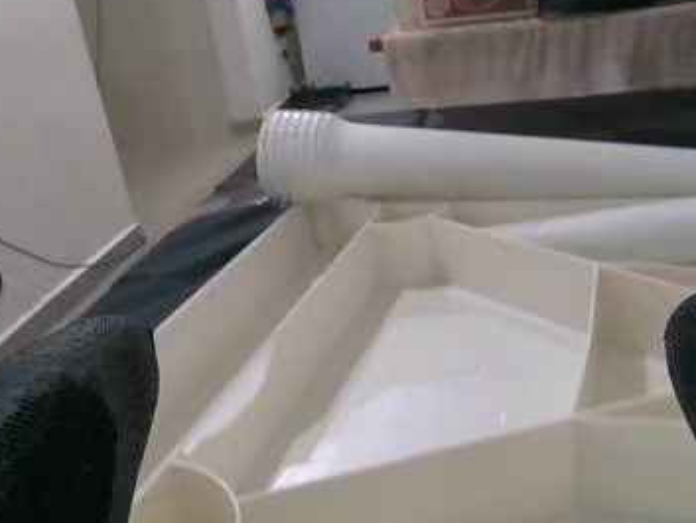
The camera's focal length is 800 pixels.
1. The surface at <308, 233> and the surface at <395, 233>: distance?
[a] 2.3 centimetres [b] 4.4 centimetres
b
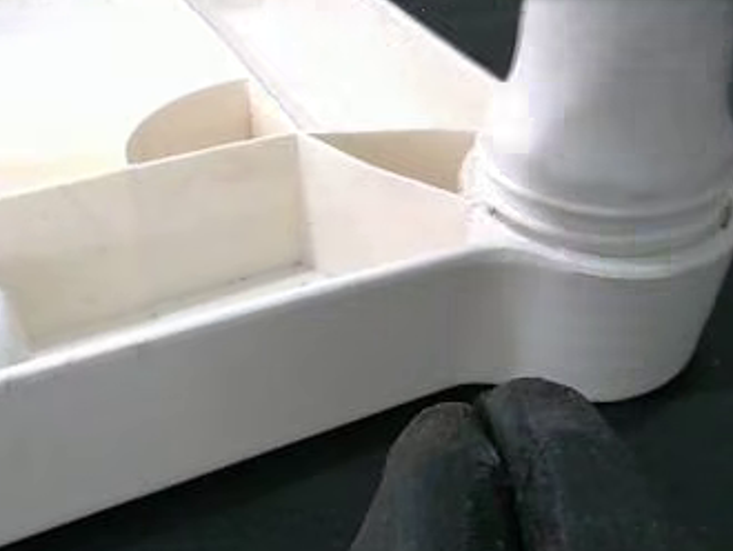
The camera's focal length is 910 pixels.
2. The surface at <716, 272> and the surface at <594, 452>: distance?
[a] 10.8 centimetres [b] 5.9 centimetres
a
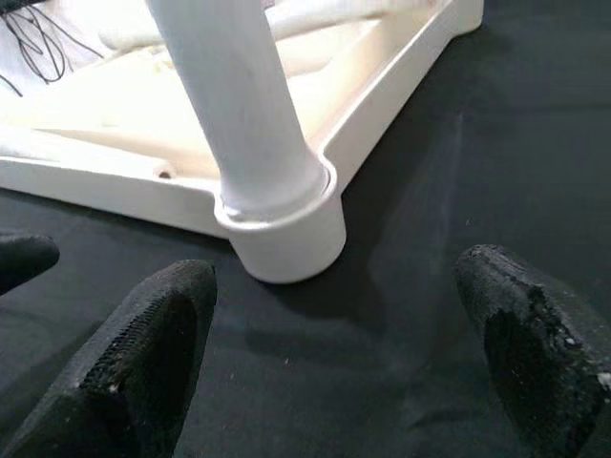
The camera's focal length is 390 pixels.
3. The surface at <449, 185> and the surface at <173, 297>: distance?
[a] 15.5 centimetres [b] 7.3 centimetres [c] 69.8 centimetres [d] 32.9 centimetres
a
